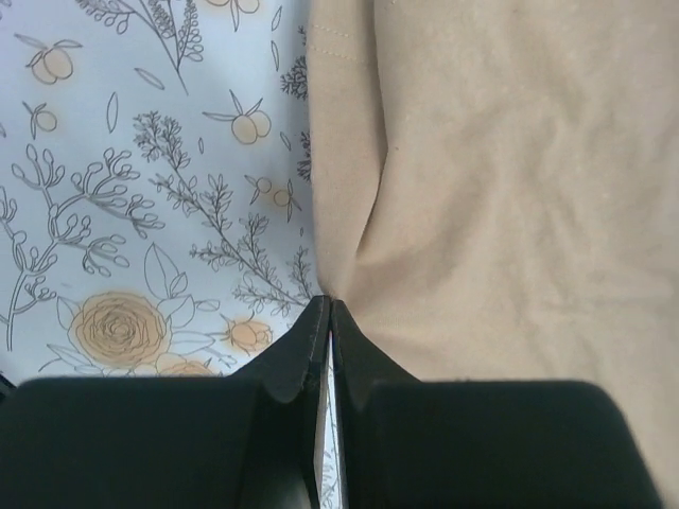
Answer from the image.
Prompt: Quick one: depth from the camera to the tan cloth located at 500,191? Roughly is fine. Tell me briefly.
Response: 186 mm.

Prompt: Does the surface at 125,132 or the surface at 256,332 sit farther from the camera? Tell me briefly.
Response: The surface at 256,332, by depth.

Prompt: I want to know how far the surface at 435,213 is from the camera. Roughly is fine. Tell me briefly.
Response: About 183 mm.

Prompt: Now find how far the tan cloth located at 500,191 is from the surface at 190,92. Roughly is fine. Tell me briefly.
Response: ~136 mm

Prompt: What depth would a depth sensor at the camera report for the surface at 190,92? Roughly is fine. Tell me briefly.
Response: Approximately 151 mm.

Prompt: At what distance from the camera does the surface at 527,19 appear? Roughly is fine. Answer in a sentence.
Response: Its depth is about 161 mm.

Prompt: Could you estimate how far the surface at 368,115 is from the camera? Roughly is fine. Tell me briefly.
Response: About 163 mm.

